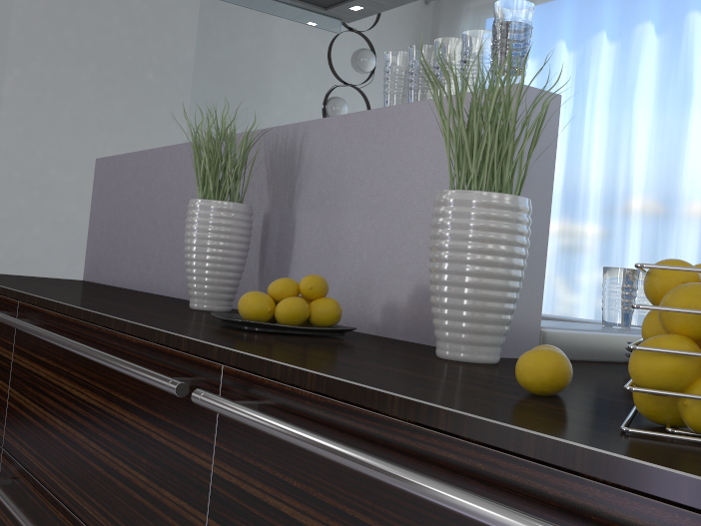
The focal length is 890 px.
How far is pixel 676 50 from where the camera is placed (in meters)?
4.69

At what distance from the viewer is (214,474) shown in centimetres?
115

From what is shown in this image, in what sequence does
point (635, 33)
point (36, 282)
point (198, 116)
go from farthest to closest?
point (198, 116) → point (635, 33) → point (36, 282)

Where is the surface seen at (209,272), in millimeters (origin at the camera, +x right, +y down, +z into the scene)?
(-311, 22, 1968)

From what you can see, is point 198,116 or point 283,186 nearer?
point 283,186

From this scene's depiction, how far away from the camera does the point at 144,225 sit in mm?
2786

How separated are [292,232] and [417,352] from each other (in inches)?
28.1

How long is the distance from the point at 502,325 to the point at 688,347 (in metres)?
0.56

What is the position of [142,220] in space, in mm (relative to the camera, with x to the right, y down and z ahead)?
(-653, -135, 2805)

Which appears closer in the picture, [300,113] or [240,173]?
[240,173]

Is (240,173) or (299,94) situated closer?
(240,173)

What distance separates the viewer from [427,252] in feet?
5.20

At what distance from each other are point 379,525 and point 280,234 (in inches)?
49.6

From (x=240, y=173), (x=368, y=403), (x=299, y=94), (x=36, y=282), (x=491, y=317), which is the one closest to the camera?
(x=368, y=403)

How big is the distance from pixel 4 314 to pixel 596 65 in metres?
4.11

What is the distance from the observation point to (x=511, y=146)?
1259mm

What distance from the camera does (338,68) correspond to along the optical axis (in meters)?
6.23

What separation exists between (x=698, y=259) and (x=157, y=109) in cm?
288

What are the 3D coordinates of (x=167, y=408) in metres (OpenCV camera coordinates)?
(-0.27, 0.21, 1.30)

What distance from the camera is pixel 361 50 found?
18.1ft

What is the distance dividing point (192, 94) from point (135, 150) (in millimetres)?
1184

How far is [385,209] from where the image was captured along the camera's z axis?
5.59 feet

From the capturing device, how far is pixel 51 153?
4.35m
